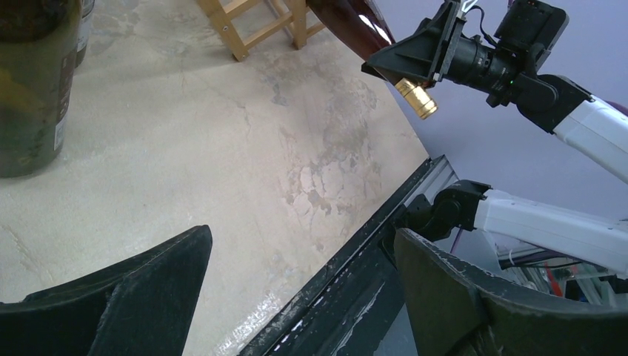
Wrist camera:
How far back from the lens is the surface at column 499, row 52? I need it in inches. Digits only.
17
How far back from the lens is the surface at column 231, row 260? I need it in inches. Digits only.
15
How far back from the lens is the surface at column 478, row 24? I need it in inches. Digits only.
26
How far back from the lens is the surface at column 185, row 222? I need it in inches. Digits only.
14
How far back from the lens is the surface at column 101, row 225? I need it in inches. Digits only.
12
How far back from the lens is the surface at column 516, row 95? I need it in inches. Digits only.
17
